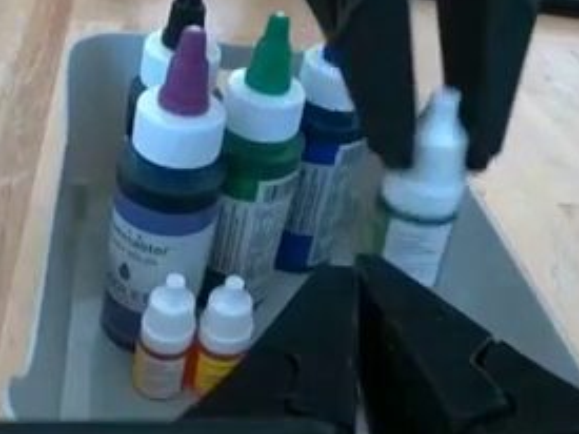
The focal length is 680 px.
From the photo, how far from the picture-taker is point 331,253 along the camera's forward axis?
307 millimetres

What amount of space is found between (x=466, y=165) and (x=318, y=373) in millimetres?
87

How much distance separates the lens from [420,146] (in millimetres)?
139

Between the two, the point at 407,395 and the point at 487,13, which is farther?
the point at 487,13

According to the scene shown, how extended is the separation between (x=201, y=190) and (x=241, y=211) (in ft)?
0.105

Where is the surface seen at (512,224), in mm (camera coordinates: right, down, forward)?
(118, 3, 362)

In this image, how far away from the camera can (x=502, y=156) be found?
41.6 centimetres

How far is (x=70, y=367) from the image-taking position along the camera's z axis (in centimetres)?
24.1

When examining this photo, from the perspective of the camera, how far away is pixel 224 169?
218 mm

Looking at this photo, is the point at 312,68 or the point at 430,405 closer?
the point at 430,405

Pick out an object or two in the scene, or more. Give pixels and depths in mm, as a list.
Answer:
- grey tray (64, 203): 306 mm
- small white-capped bottle (422, 190): 141 mm

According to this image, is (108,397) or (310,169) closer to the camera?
(108,397)

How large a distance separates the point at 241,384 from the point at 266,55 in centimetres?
16.3

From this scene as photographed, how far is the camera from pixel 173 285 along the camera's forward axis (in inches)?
8.42

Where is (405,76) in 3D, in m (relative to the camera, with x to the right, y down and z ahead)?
(0.023, -0.028, 0.135)

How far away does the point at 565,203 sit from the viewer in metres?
0.389

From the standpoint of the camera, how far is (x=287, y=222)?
27.9cm
